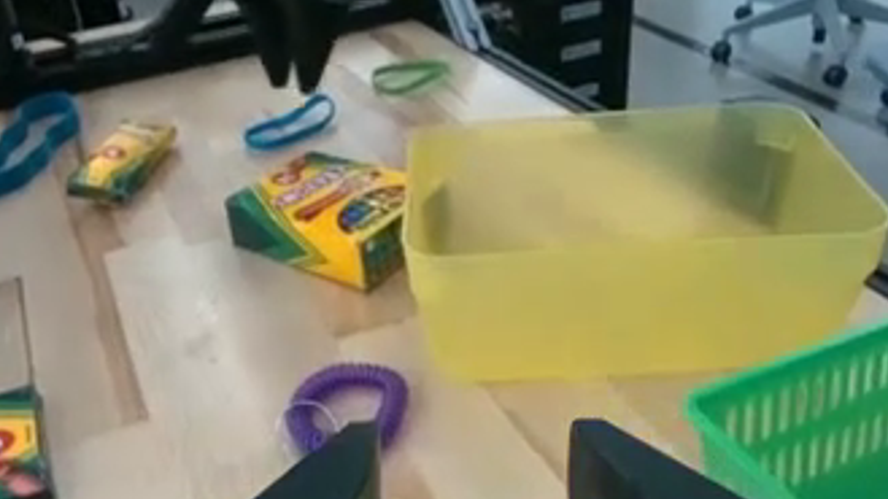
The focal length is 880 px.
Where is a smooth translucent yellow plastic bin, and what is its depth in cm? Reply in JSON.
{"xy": [549, 198], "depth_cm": 44.8}
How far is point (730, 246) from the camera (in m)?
0.322
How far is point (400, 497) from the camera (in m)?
0.320
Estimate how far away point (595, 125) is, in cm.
42.8
